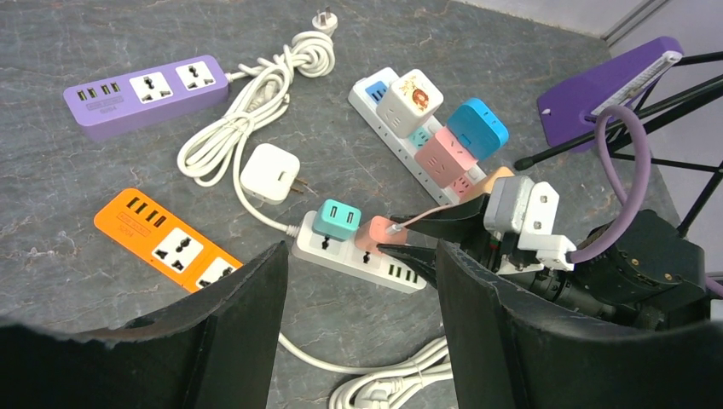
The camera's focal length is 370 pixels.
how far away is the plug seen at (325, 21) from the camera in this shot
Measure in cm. About 49.9 centimeters from the camera.
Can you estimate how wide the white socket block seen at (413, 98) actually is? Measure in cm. That'd be about 7.5 centimeters.
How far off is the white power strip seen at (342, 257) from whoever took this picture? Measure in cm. Roughly 40.7 centimeters from the viewpoint.
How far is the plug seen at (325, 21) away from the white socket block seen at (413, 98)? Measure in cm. approx 17.3 centimeters
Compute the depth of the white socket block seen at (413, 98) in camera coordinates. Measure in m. 0.447 meters.
